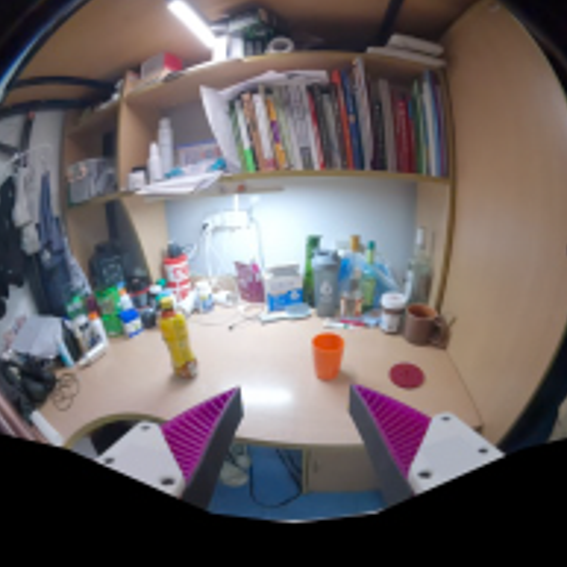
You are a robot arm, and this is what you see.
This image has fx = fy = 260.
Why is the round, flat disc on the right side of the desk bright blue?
It isn't blue; the round disc is a dark red.
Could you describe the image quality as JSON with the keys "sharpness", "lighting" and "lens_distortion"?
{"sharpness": "soft and low resolution", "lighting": "bright, with artificial light", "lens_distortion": "strong fisheye curve"}
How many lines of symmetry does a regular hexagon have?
A regular hexagon has six lines of symmetry.
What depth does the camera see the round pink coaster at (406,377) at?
Approximately 54.9 cm.
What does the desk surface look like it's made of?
It seems to be made of light-coloured wood or a wood-look laminate.
